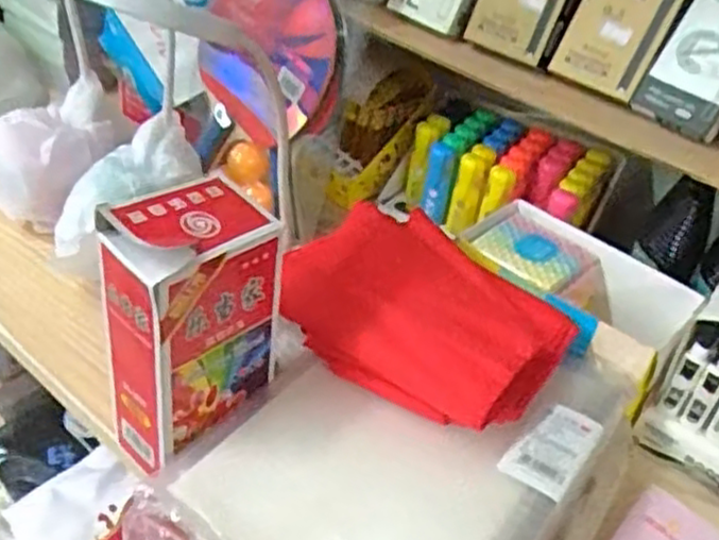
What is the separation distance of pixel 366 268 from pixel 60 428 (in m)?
0.469

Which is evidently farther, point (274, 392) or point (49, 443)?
point (49, 443)

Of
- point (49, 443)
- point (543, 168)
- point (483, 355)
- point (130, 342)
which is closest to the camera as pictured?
point (130, 342)

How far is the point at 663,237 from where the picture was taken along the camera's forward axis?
652 mm

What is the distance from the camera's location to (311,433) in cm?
50.7

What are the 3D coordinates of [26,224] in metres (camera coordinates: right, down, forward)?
(-0.316, -0.043, 0.730)

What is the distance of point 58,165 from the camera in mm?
702

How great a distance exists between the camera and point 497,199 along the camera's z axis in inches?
28.14

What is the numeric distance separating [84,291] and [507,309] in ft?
1.227

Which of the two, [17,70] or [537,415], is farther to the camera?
[17,70]

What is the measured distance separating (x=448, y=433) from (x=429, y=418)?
16mm

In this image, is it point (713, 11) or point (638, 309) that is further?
point (638, 309)

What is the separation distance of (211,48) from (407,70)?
185 mm

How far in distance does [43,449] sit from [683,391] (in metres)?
0.633

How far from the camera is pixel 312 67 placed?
2.230 ft

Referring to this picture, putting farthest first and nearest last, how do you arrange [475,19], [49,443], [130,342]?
1. [49,443]
2. [475,19]
3. [130,342]

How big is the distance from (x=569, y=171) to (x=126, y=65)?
0.503 m

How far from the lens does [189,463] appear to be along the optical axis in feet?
1.581

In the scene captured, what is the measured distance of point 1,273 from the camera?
728 mm

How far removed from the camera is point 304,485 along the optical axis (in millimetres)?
475

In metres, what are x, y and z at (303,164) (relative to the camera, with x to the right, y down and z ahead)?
(-0.059, -0.112, 0.814)

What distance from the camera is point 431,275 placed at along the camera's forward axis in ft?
1.813

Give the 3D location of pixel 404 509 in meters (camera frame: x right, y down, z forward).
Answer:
(0.027, 0.146, 0.470)
